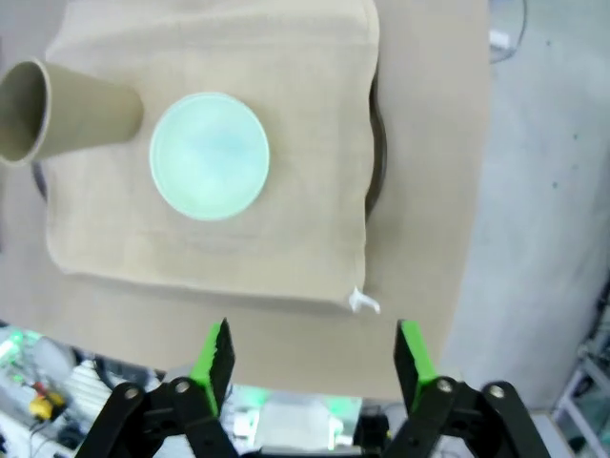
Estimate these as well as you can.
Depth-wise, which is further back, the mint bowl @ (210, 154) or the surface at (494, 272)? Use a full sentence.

Of the mint bowl @ (210, 154) and the surface at (494, 272), the more distant from the viewpoint is the surface at (494, 272).

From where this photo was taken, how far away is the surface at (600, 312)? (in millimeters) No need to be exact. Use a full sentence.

The image puts the surface at (600, 312) at a depth of 1301 millimeters.

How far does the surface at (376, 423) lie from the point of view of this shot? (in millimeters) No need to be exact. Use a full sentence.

The image puts the surface at (376, 423) at a depth of 1414 millimeters.

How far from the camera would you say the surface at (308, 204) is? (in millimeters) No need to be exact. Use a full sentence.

In camera coordinates, the surface at (308, 204) has a depth of 351 millimeters.

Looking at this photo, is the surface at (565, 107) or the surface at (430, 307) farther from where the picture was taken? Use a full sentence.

In this photo, of the surface at (565, 107) and the surface at (430, 307), the more distant one is the surface at (565, 107).

